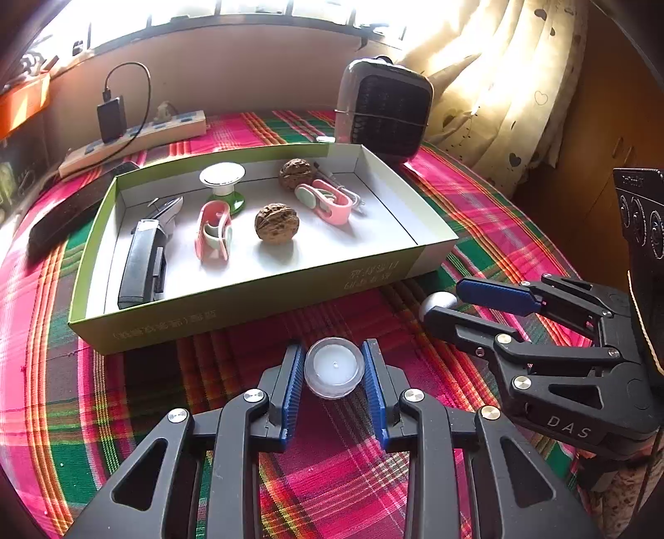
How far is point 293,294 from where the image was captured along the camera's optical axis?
13.1 centimetres

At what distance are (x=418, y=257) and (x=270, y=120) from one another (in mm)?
384

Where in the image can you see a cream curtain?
(506,83)

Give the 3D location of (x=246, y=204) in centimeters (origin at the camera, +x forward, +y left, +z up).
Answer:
(19.7, 7.0, 6.4)

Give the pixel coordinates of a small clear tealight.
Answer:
[334, 367]

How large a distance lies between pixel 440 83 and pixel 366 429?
2.024 feet

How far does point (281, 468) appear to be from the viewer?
9.1cm

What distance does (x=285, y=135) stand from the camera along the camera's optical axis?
12.90 inches

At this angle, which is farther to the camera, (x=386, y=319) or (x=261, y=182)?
(x=261, y=182)

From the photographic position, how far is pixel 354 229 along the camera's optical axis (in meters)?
0.201

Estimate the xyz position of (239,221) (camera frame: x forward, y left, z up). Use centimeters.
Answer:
(18.3, 7.1, 4.6)

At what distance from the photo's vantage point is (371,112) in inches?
9.70

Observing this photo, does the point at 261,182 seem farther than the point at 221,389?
Yes

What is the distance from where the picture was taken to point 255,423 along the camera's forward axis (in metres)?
0.069

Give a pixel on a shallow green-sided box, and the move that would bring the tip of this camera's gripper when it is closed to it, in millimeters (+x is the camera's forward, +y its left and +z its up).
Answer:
(248, 303), offset (-10, 41, 24)

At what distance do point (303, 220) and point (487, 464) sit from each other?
190mm

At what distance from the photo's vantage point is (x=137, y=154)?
24.9 centimetres

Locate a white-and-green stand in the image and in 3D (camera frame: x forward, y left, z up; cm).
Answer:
(223,181), at (16.1, 7.7, 7.1)

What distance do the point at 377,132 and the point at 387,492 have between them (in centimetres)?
33.2

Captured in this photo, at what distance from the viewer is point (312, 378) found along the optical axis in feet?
0.347

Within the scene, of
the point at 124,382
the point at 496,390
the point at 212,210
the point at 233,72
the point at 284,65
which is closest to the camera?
the point at 124,382
